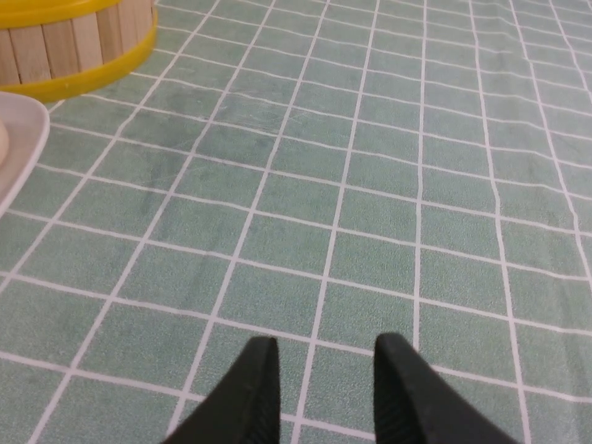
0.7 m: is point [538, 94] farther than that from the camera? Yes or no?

No

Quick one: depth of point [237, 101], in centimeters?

I'd say 40.6 cm.

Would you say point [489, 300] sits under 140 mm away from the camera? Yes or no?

No

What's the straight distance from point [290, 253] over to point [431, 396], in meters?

~0.215 m

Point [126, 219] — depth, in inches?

I'd estimate 12.0 in.

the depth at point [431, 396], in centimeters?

8.8 cm.

